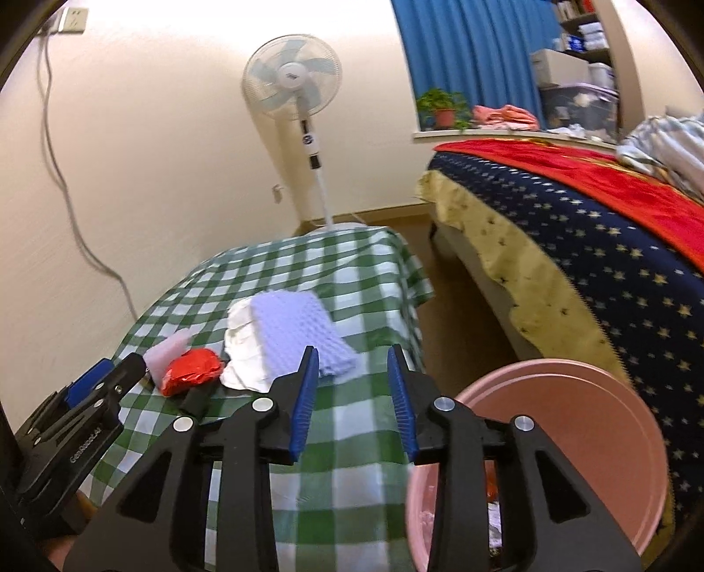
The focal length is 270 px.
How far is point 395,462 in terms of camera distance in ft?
0.511

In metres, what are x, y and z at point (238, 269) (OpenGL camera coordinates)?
(-0.225, 0.040, -0.504)

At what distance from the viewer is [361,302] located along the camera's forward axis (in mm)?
321

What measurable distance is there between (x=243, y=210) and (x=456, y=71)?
193.4cm

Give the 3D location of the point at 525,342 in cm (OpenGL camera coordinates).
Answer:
(29.7, -9.1, -38.9)

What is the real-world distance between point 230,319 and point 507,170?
0.510 meters

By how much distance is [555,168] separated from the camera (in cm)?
31.5

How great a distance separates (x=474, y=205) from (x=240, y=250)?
544 mm

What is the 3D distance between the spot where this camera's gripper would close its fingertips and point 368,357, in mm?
117

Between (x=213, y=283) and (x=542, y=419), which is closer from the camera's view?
(x=542, y=419)

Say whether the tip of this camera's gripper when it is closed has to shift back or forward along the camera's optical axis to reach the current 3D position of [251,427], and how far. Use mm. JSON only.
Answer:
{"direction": "back", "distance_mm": 64}

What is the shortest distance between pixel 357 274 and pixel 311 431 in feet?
0.765

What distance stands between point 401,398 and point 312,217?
1.544m

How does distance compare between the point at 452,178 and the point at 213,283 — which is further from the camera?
the point at 452,178

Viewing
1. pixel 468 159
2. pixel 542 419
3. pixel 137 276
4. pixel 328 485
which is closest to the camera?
pixel 328 485

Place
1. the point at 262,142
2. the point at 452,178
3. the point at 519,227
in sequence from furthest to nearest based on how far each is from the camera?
the point at 262,142 → the point at 452,178 → the point at 519,227

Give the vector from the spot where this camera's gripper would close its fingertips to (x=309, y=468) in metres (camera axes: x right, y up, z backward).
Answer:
(-0.031, -0.092, -0.033)

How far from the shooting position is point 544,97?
4.535 feet

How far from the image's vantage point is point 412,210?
1498mm

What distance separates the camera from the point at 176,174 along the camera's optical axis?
0.530 meters

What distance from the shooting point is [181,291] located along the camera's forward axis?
45.7 cm

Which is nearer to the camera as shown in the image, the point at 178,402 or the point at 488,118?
the point at 178,402

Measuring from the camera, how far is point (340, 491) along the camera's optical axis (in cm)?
14.1

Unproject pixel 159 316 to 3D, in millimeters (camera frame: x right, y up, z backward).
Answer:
(-342, -48, -392)

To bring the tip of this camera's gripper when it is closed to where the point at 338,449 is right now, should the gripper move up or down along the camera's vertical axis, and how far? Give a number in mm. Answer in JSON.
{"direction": "down", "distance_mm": 79}

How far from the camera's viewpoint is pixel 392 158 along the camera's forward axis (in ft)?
4.436

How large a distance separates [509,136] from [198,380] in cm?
175.0
